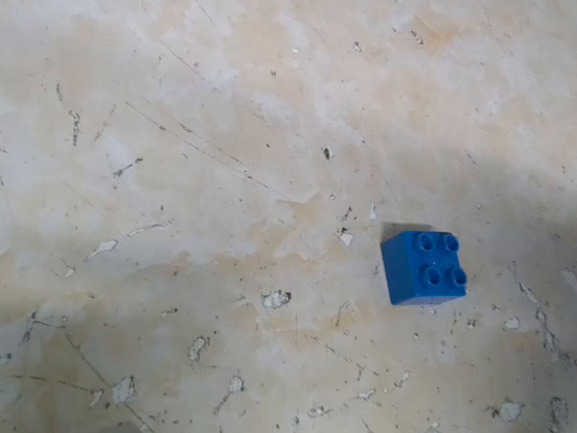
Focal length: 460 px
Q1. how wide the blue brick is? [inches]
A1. Approx. 1.5 inches

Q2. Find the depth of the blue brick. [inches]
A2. Approx. 8.9 inches

